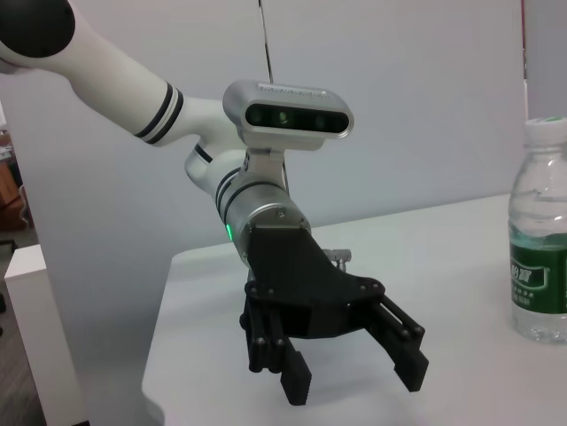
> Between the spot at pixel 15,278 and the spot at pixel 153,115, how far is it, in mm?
1263 mm.
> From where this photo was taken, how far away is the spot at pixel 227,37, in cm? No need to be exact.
79 cm.
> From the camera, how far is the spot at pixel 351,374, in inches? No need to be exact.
18 in.
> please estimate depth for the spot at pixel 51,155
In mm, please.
796 mm.
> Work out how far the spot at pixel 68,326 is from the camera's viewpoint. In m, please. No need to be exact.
0.87 m.
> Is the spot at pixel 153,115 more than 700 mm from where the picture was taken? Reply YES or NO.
NO.
